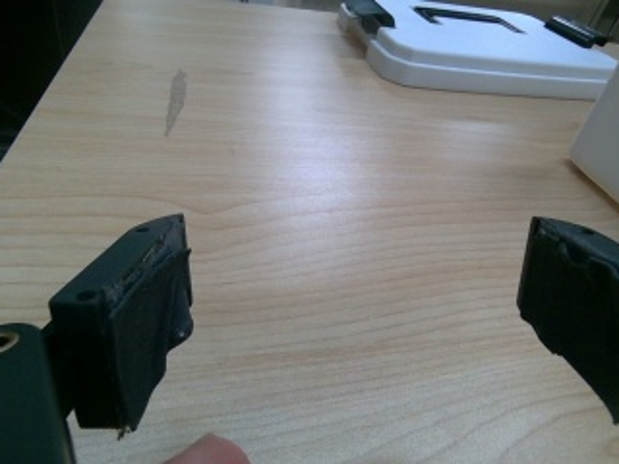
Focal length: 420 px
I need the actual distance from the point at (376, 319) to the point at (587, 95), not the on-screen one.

39.9 centimetres

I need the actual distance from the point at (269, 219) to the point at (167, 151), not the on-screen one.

8.4 centimetres

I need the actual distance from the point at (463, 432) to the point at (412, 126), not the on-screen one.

23.8 centimetres

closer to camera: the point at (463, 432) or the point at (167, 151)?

The point at (463, 432)

